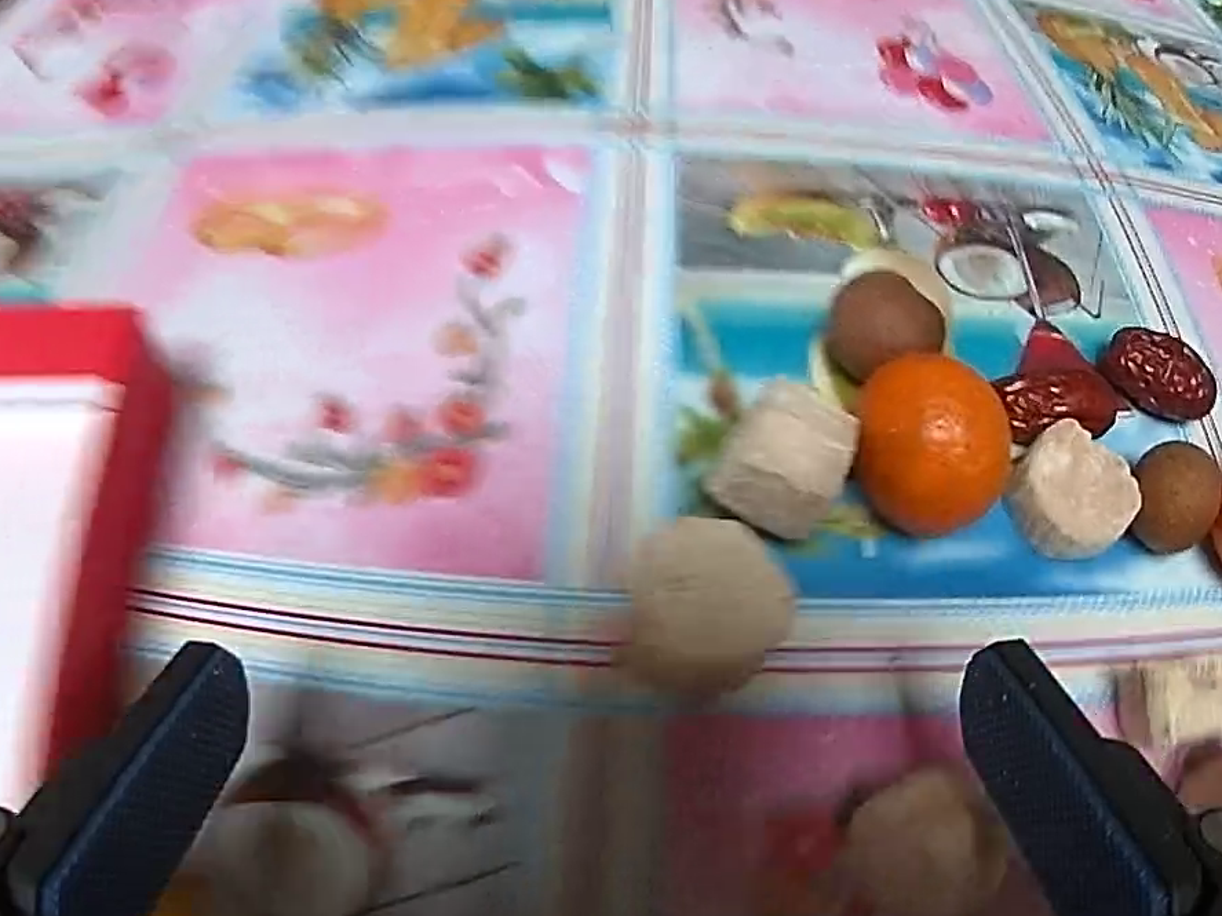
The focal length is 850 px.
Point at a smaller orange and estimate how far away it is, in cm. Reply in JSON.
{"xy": [936, 426], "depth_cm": 13.7}
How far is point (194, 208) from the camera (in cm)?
21.5
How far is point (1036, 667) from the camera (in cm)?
9.7
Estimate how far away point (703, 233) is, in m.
0.205
